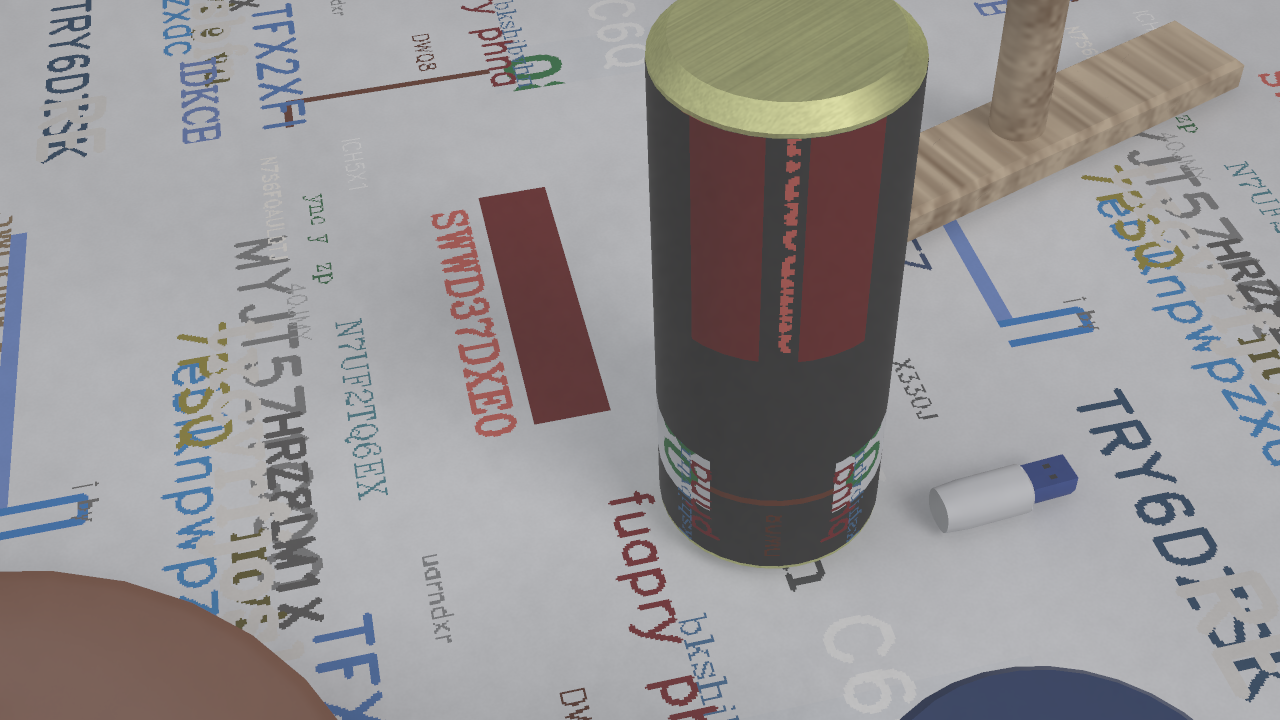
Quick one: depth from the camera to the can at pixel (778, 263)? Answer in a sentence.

From the viewpoint of this photo, the can at pixel (778, 263) is 0.30 m away.

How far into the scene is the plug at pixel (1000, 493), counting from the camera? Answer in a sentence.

In this image, the depth of the plug at pixel (1000, 493) is roughly 0.37 m.

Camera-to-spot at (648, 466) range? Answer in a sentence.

In camera coordinates, the spot at (648, 466) has a depth of 0.39 m.

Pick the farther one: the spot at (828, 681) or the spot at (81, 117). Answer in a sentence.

In this photo, of the spot at (828, 681) and the spot at (81, 117), the more distant one is the spot at (81, 117).

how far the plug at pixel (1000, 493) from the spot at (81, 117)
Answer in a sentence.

A straight line from the plug at pixel (1000, 493) to the spot at (81, 117) would be 0.32 m long.

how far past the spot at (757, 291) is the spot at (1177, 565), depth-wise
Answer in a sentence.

In this image, the spot at (1177, 565) is behind the spot at (757, 291) by roughly 0.06 m.

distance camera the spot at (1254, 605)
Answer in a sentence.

The spot at (1254, 605) has a depth from the camera of 0.36 m.

